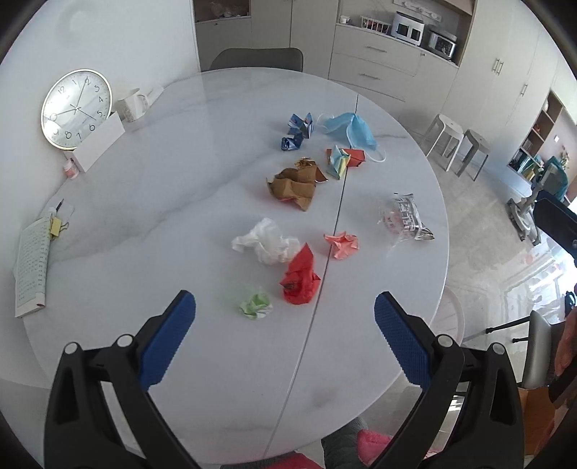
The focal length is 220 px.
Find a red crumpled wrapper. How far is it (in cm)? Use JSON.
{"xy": [300, 280], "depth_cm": 26.6}
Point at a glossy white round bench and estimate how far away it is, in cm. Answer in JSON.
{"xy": [180, 217], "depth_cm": 36.3}
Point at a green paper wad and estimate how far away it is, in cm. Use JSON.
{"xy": [256, 307], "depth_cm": 26.9}
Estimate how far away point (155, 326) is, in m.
0.07
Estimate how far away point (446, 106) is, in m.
1.49
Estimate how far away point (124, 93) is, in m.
0.55
